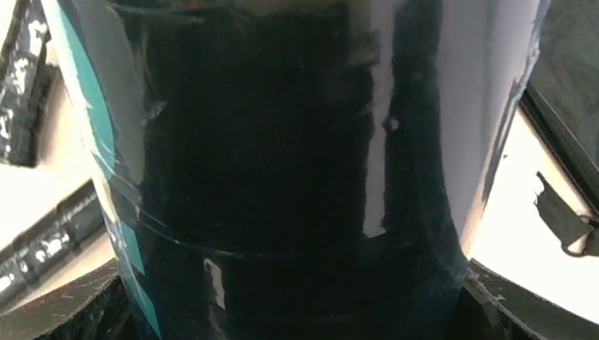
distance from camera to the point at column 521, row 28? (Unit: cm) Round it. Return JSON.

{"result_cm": 6}

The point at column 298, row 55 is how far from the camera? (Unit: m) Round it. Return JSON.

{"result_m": 0.05}

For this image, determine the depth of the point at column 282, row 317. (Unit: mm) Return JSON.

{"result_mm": 74}

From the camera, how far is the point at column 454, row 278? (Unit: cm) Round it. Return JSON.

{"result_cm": 9}

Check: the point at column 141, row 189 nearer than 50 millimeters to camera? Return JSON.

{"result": false}

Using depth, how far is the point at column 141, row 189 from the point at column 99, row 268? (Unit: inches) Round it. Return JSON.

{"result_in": 2}

